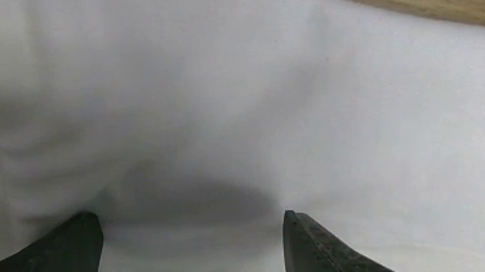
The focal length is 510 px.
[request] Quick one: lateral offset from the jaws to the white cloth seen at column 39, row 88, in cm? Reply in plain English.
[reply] The lateral offset of the white cloth from the gripper fingertips is 4 cm left.
